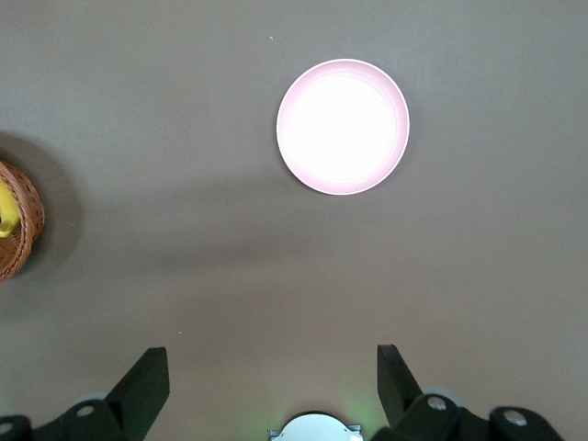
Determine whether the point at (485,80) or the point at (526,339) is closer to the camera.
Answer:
the point at (485,80)
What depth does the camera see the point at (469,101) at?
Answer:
530 mm
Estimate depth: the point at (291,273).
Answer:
609 mm
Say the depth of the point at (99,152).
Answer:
570 mm
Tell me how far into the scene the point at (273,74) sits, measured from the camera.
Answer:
531 mm
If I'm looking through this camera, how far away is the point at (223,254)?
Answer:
605 mm
